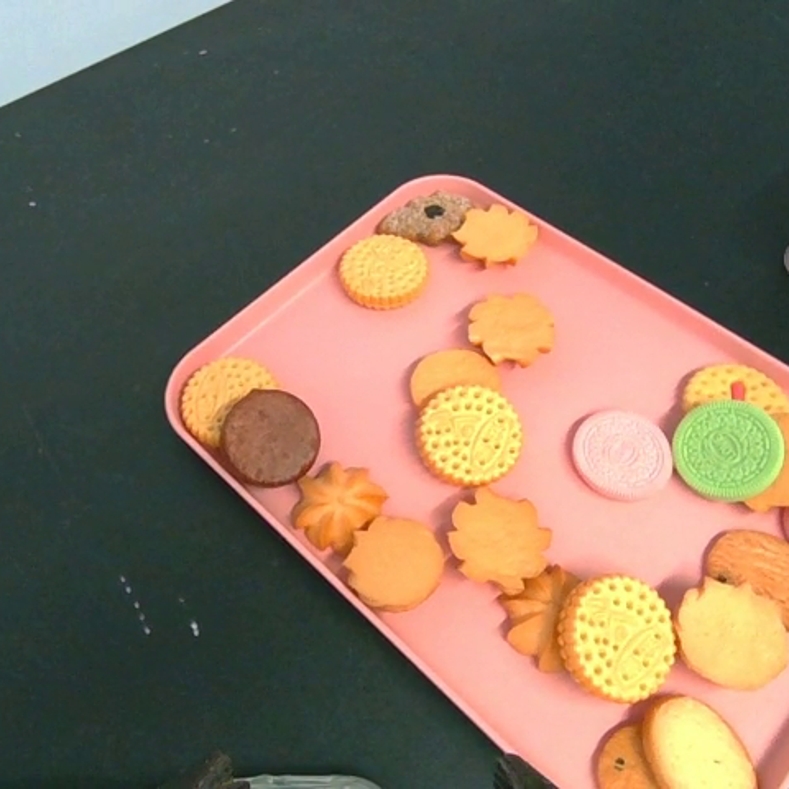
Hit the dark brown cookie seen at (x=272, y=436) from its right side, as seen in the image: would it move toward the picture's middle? no
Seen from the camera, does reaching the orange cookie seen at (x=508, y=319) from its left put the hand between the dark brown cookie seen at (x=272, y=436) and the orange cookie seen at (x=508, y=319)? yes
